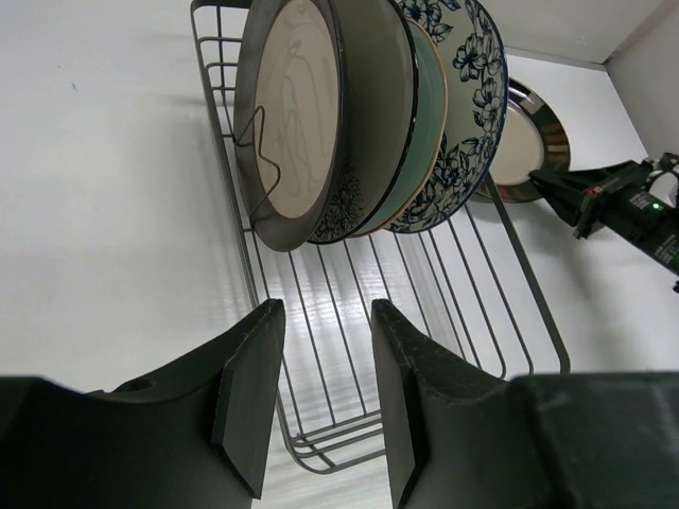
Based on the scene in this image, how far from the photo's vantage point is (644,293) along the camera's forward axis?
22.93 inches

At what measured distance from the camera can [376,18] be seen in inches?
11.00

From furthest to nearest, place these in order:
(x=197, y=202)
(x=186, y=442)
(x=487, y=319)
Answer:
1. (x=487, y=319)
2. (x=197, y=202)
3. (x=186, y=442)

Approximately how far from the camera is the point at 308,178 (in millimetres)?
313

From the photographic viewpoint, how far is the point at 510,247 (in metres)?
0.528

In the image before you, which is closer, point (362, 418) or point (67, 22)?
point (362, 418)

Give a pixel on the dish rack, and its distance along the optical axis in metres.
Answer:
(517, 287), 0.505 metres

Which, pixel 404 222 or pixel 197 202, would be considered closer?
pixel 404 222

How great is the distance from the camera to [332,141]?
27.7cm

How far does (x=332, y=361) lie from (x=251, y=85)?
27.0 cm

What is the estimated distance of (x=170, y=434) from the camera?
5.4cm

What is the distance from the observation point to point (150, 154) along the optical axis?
412 mm

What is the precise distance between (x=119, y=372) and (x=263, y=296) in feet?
0.441

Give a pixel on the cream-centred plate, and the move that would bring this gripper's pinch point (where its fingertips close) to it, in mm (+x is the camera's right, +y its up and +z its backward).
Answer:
(298, 118), offset (-28, 127, -173)

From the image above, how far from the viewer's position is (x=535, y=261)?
1.748ft

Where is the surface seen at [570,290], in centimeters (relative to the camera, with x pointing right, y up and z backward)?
(29.5, -3.8, -53.3)

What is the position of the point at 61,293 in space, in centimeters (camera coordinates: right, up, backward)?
(-23.2, -2.7, -33.9)

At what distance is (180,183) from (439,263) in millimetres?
292

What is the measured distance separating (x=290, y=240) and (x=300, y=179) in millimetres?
48
